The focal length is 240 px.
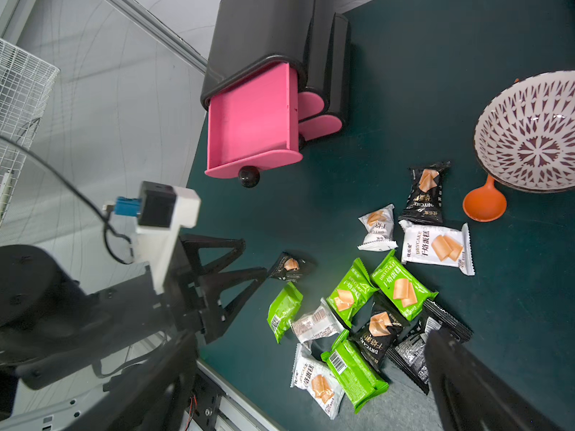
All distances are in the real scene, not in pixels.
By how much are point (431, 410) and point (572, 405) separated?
12.2 centimetres

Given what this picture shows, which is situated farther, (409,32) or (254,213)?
(254,213)

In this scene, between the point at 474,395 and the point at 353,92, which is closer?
the point at 474,395

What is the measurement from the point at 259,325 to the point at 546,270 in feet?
1.322

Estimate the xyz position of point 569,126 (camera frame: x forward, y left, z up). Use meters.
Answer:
(0.227, -0.290, 0.085)

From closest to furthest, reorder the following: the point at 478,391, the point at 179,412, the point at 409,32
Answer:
the point at 478,391, the point at 179,412, the point at 409,32

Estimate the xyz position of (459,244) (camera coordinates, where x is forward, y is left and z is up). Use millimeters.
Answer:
(274, -204, -32)

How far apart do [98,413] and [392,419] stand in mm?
336

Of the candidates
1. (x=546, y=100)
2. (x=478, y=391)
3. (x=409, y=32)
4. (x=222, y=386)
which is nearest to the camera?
(x=478, y=391)

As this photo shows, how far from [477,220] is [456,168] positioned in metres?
0.070

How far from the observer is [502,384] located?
0.060m

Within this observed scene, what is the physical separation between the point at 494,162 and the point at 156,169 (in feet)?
2.535

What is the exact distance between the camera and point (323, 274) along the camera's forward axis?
0.390 metres

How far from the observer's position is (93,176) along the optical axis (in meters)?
0.634

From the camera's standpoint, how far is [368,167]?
385 millimetres

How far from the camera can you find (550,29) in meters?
0.274

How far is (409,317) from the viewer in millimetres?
295

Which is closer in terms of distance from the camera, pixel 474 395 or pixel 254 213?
pixel 474 395

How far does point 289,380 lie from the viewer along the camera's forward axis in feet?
1.254

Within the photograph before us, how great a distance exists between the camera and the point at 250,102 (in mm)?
388

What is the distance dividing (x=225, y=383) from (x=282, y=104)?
0.466 metres

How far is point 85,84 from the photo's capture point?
601 millimetres

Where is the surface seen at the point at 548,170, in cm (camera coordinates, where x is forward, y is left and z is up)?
(23.4, -27.3, 4.3)
